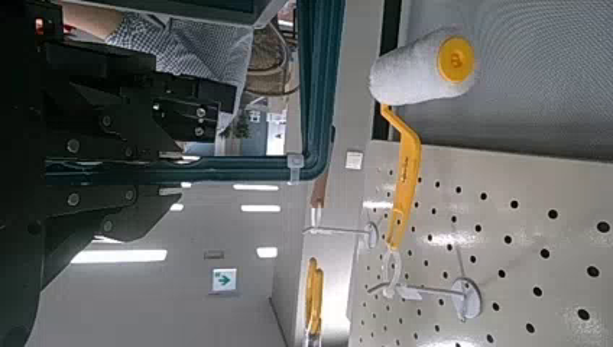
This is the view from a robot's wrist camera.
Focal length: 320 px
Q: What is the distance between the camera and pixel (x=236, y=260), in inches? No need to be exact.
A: The camera is 113 in from pixel (x=236, y=260).
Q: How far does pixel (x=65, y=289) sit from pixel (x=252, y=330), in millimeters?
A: 1495 mm
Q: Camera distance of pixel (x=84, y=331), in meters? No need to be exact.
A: Roughly 2.34 m from the viewpoint.
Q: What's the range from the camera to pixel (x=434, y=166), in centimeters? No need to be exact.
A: 33 cm from the camera.
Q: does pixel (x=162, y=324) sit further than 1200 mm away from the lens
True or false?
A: True
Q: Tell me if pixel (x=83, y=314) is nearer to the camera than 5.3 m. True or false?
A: True
